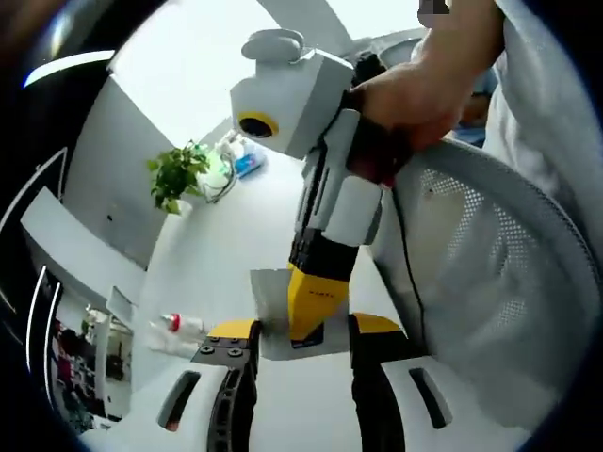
Estimate the true distance between pixel 210,66 and pixel 353,117. In m, please. Tell me briefly.

About 2.377 meters apart.

I need to know: is pixel 187,304 over 1 meter from the camera? (yes/no)

no

How far back from the lens is pixel 268,300 (m)? Tell me briefly.

Around 0.118 meters.

camera distance: pixel 353,117 less than pixel 296,137? (yes/no)

yes

What's the z-distance of pixel 210,66 from the camera (m)? Answer in a sentence.

I'd estimate 1.451 meters.

i need the depth for pixel 284,353
In m, please. Tell me briefly.

0.112 meters.

How far into the scene is pixel 233,229, counting from the camera (m)? Tell me briefly.

0.611 meters from the camera.

